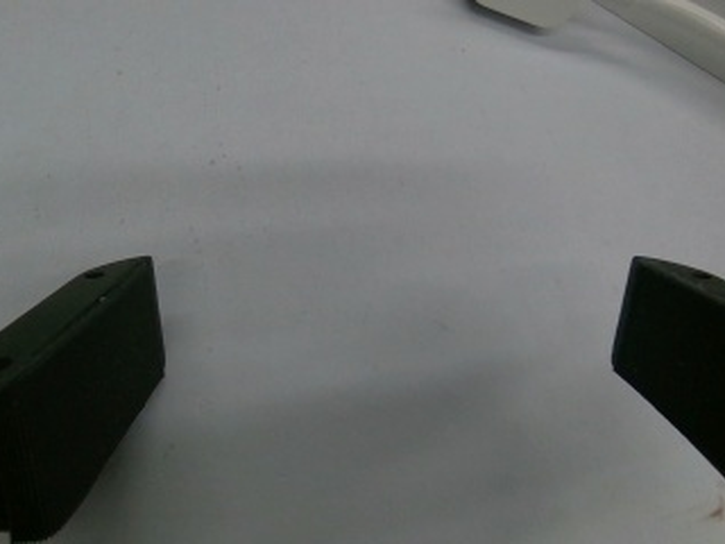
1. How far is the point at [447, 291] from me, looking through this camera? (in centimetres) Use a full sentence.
Looking through the camera, the point at [447, 291] is about 12.0 cm away.
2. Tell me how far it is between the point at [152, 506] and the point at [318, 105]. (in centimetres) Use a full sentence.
The point at [152, 506] and the point at [318, 105] are 10.2 cm apart.
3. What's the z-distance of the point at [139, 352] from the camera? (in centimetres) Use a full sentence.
The camera is separated from the point at [139, 352] by 8.0 cm.
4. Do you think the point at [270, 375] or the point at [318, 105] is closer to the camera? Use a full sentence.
From the camera's viewpoint, the closer of the point at [270, 375] and the point at [318, 105] is the point at [270, 375].
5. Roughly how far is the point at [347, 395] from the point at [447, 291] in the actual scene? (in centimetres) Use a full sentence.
Between the point at [347, 395] and the point at [447, 291], the distance is 3.6 cm.
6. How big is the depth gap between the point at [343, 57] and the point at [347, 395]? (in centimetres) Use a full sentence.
The range offset of the point at [343, 57] beyond the point at [347, 395] is 3.6 cm.
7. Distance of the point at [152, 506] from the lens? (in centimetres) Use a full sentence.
The distance from the camera to the point at [152, 506] is 8.9 cm.
